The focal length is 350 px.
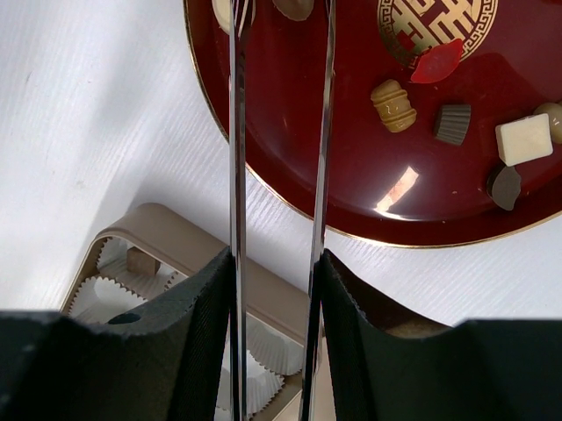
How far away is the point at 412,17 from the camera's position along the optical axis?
20.8cm

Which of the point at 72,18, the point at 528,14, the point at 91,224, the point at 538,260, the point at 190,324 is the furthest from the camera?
the point at 91,224

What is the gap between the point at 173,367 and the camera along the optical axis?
2.43 inches

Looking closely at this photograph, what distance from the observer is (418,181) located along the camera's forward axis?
0.242m

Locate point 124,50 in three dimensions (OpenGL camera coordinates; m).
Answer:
(-0.109, 0.110, -0.235)

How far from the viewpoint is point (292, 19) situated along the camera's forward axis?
20.2cm

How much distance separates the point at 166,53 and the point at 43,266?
220mm

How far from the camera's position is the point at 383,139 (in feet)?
0.770

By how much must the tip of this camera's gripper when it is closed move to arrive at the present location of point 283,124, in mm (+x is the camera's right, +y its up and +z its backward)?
(3, 77, -89)

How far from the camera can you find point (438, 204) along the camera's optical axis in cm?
24.5

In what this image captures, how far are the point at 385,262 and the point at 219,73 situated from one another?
0.609ft

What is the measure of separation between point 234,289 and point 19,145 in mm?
246

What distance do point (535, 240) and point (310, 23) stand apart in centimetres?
22.3

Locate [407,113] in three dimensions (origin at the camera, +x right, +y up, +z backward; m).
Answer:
(0.078, 0.060, -0.213)

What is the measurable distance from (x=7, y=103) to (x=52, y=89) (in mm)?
40

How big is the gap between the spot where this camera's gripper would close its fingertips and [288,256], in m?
0.130

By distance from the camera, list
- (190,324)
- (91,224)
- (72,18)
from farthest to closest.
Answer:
1. (91,224)
2. (72,18)
3. (190,324)

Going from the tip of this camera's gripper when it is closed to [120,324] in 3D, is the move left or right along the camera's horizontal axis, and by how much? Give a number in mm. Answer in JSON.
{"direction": "left", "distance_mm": 29}

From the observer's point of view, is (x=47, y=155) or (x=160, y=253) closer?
(x=160, y=253)

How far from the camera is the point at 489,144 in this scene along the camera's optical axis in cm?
22.8

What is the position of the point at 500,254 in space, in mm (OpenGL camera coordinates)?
(165, -34, -259)

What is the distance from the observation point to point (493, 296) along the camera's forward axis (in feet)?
0.890

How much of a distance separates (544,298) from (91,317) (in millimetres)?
373

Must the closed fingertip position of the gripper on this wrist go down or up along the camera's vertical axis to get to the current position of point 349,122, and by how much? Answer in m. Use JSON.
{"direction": "up", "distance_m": 0.078}

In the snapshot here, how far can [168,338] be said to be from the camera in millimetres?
60

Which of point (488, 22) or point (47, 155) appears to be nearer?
point (488, 22)

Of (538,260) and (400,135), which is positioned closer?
(400,135)
